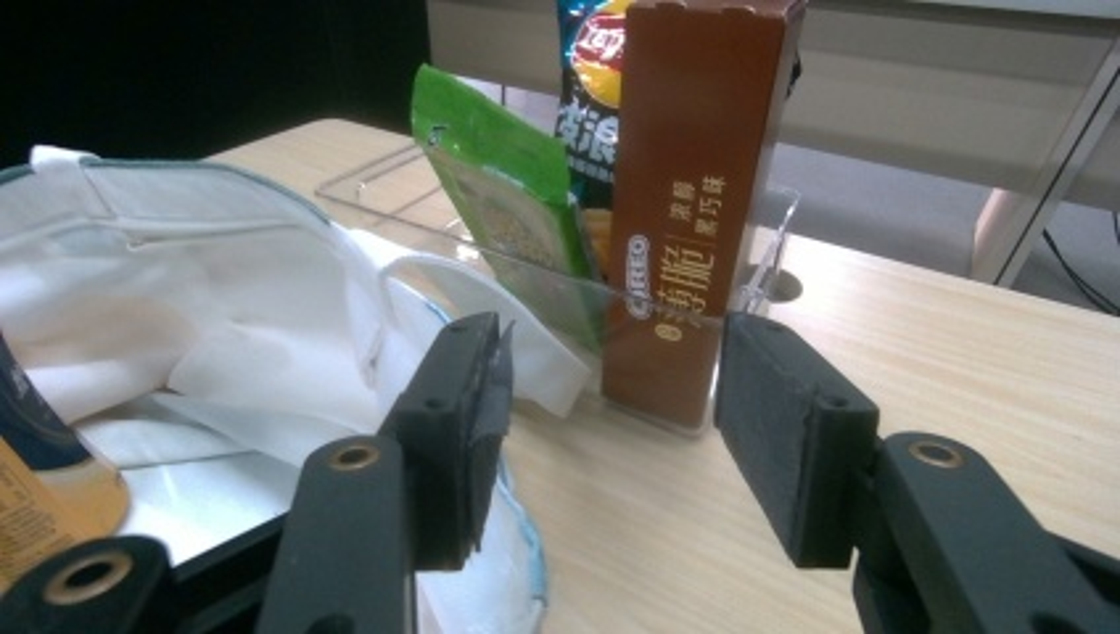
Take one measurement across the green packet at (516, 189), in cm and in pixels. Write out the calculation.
Actual span ~ 14.1 cm
Endpoints: (449, 75), (601, 335)
Apparent span = sqrt((601 - 449)**2 + (335 - 75)**2) = 301 px
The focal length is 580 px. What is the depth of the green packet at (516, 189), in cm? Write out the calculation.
Depth = focal length * actual span / apparent span = 580 * 14.1 / 301 = 27.2 cm
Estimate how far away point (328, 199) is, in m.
0.330
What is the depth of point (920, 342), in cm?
35.6
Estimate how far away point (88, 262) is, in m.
0.281
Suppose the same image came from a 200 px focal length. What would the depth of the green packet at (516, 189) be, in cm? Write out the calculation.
Depth = focal length * actual span / apparent span = 200 * 14.1 / 301 = 9.4 cm
